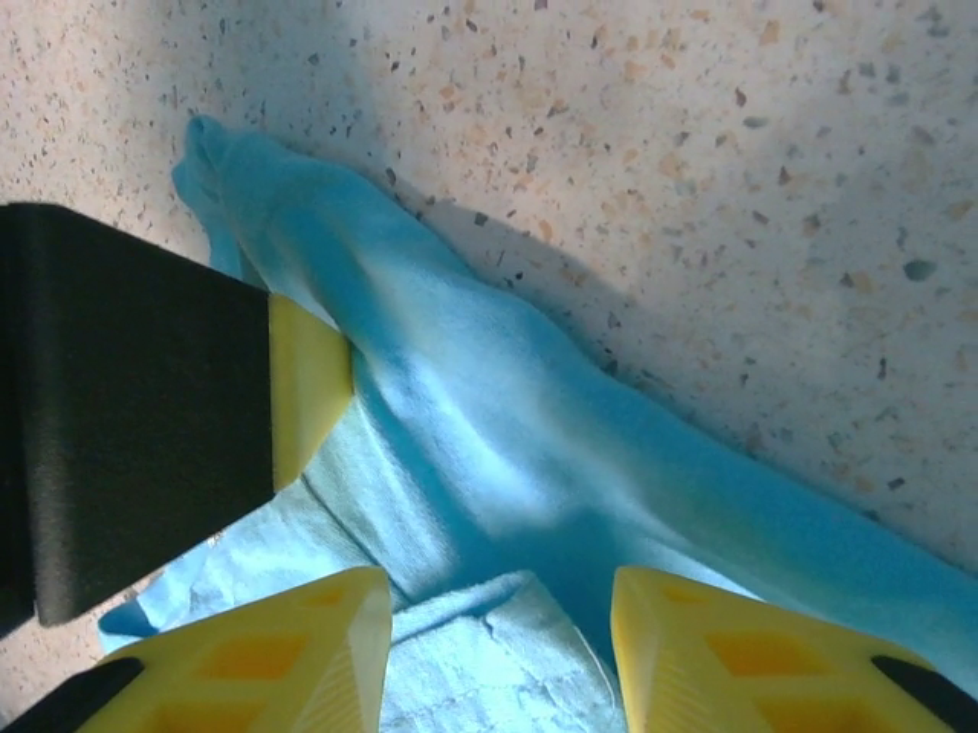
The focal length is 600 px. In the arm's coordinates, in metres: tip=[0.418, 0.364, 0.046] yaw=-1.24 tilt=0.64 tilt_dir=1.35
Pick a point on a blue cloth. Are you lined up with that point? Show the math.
Blue cloth: at (486, 457)
Going straight down, the gripper lands at: (567, 539)
Offset right in the picture ≈ -0.018 m
Offset up in the picture ≈ 0.013 m
Picture right, in the arm's axes = (cos(yaw), sin(yaw)) = (cos(-1.24), sin(-1.24)) = (0.325, -0.946)
Picture up, in the arm's axes = (-sin(yaw), cos(yaw)) = (0.946, 0.325)
Move = offset right × picture right + offset up × picture up = -0.018 × (0.325, -0.946) + 0.013 × (0.946, 0.325) = (0.006, 0.021) m
New position = tip + move = (0.418, 0.364) + (0.006, 0.021) = (0.424, 0.385) m
Length of the move = √(0.006² + 0.021²) = 0.022 m
Lined up (within 0.02 m)? 0.022 ≥ 0.02, so no
